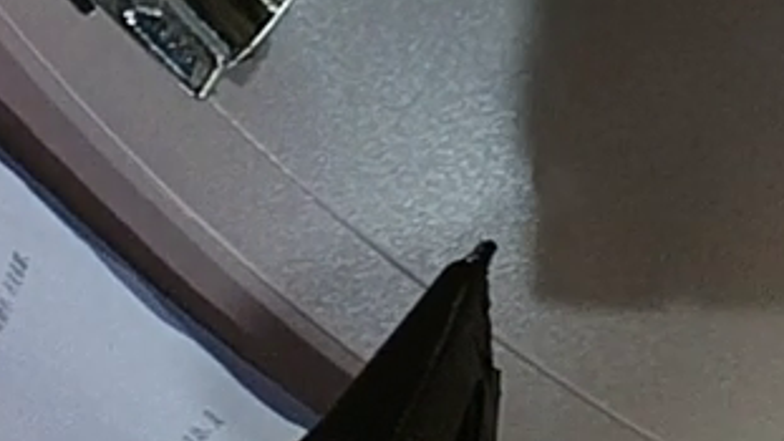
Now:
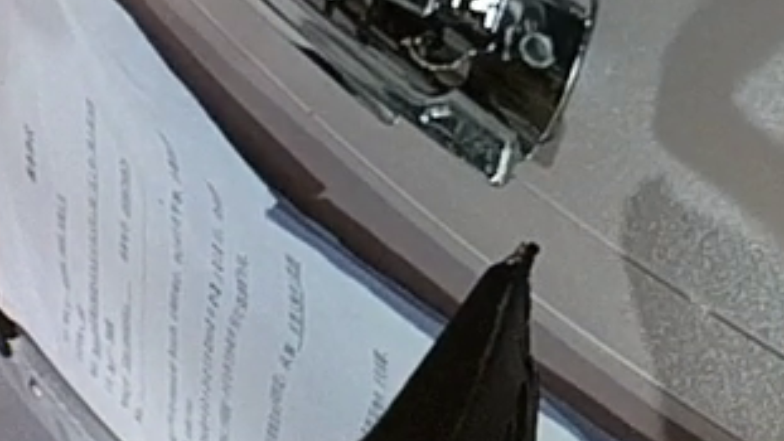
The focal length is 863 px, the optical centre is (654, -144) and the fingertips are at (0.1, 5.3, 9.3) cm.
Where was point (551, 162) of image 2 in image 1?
[245, 82]
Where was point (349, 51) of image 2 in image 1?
out of view
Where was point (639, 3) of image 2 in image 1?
out of view
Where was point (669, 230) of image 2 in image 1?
[346, 166]
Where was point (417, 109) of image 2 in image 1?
[122, 3]
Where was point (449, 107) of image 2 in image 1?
[161, 7]
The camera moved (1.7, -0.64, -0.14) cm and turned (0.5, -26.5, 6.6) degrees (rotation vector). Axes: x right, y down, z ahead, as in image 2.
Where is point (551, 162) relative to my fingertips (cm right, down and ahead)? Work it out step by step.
In image 1: (245, 82)
Lens distortion: too large to triangulate
Depth by eye ~ 12.4 cm
Right of the camera ~ -1.6 cm
Down from the camera ~ 4.6 cm
From the fingertips = (right, down, depth) - fingertips = (-1.6, 4.6, 12.4) - (0.1, 5.3, 9.3) = (-1.7, -0.7, 3.1) cm
Between the fingers? no
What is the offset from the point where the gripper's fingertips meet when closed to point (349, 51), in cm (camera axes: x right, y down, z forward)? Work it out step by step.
In image 1: out of view, so can't triangulate
Depth by eye ~ 13.2 cm
Right of the camera ~ -5.0 cm
Down from the camera ~ 3.2 cm
From the fingertips = (right, down, depth) - fingertips = (-5.0, 3.2, 13.2) - (0.1, 5.3, 9.3) = (-5.1, -2.1, 3.9) cm
Between the fingers? no
